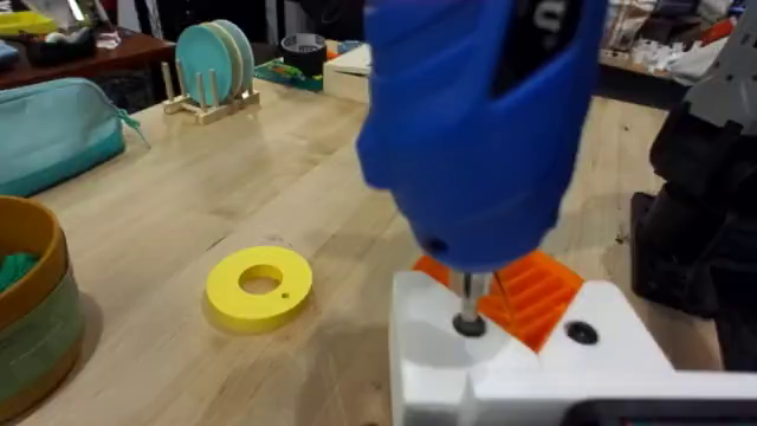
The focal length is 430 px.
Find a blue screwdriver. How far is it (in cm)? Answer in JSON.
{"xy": [485, 120], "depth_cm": 9.2}
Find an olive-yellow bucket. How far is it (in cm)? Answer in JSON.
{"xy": [37, 308], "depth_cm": 25.2}
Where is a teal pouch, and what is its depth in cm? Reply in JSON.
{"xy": [55, 130], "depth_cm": 49.0}
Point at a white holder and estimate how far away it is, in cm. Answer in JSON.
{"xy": [474, 355], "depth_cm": 10.6}
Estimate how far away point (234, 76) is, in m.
0.659
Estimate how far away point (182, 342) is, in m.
0.333
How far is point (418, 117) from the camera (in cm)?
9.8
